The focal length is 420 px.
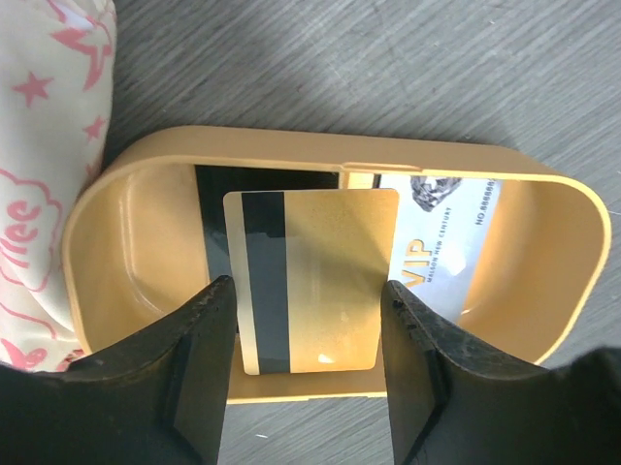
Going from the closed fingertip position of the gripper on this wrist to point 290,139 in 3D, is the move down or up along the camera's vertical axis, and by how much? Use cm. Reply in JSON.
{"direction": "up", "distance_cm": 5.1}

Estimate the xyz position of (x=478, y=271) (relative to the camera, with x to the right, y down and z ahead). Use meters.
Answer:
(0.080, 0.019, 0.197)

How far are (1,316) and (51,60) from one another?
0.325ft

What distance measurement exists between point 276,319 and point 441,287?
87mm

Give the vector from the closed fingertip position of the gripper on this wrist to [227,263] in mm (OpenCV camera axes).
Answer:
(-32, -6, 22)

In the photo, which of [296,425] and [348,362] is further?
[296,425]

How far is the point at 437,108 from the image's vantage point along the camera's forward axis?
0.164 m

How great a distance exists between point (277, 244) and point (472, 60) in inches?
3.99

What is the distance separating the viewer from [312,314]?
153 millimetres

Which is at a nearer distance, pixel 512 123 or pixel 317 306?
pixel 317 306

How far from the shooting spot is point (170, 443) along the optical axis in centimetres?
7.8

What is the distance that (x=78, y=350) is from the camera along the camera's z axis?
0.512ft

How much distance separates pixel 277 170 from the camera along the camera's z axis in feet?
0.463

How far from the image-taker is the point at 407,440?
0.099 meters

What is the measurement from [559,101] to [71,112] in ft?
0.572

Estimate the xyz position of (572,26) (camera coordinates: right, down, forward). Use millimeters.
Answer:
(98, -77, 156)

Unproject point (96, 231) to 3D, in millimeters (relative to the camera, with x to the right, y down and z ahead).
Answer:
(-71, 0, 140)

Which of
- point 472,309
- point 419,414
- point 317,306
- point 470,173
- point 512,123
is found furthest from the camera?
point 472,309

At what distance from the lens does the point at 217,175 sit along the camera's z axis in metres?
0.150

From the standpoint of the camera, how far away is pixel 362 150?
0.135m

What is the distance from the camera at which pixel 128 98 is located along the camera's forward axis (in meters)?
0.147

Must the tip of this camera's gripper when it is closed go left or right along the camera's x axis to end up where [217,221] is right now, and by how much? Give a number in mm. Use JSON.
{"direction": "left", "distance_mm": 34}

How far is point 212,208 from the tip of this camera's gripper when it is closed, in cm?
4.6

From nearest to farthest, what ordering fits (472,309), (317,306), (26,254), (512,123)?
(26,254) < (317,306) < (512,123) < (472,309)

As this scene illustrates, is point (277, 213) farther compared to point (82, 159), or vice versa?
point (277, 213)

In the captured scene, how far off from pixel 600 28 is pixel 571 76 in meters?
0.018

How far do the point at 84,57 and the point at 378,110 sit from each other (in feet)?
0.350
